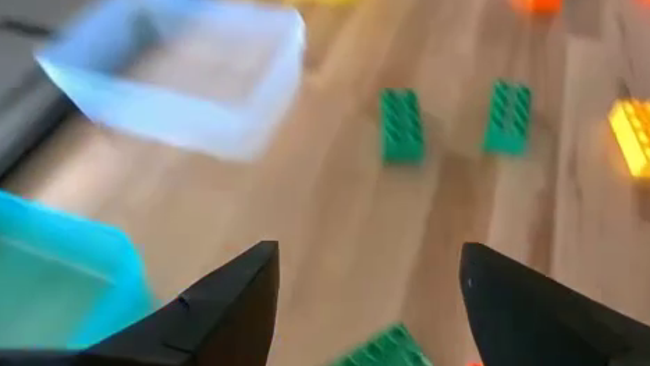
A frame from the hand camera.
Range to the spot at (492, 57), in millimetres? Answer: 429
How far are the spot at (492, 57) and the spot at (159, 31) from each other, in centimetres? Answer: 32
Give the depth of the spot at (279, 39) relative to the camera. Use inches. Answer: 16
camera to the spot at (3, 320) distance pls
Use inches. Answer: 11
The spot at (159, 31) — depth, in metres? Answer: 0.45
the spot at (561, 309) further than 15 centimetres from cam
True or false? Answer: false
